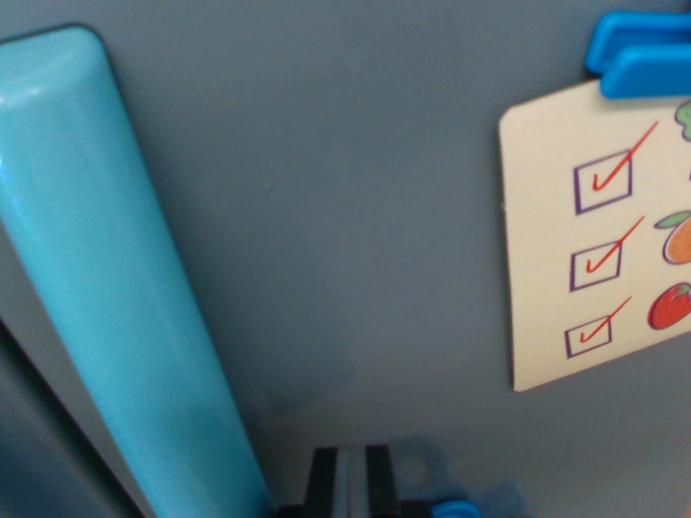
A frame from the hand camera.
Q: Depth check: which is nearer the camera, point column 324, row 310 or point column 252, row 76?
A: That would be point column 252, row 76.
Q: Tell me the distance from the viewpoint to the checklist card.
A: 26.3 cm.
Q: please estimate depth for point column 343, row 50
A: Roughly 19.6 cm from the viewpoint.
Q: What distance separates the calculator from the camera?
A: I don't see a calculator.
